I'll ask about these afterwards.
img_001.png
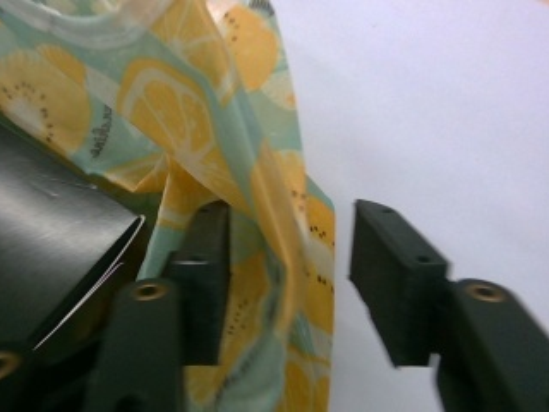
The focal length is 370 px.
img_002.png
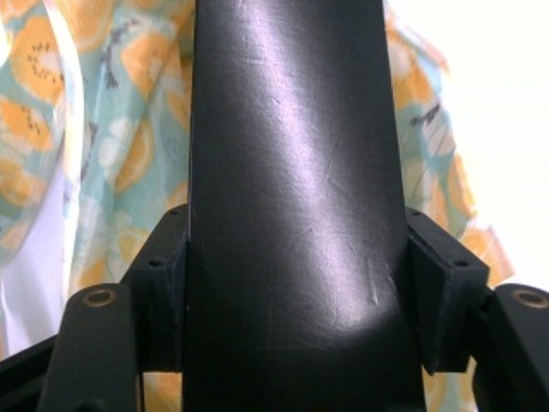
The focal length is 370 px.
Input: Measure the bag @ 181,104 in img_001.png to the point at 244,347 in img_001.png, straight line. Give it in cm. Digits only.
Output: 5.9
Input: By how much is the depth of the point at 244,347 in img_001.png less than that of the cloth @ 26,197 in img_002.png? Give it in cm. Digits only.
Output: 9.7
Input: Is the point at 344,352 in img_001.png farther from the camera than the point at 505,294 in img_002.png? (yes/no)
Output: yes
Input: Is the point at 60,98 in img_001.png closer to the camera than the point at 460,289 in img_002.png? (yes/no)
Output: no
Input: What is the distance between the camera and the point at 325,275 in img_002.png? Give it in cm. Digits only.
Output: 8.3
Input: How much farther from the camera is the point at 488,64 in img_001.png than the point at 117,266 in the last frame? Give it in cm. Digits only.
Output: 7.6
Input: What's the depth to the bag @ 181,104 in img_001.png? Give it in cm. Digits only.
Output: 8.2
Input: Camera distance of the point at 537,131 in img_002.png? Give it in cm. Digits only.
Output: 26.6
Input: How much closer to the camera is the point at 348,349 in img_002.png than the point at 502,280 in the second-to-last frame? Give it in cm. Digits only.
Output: 9.2
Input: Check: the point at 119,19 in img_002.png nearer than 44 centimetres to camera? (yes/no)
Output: yes
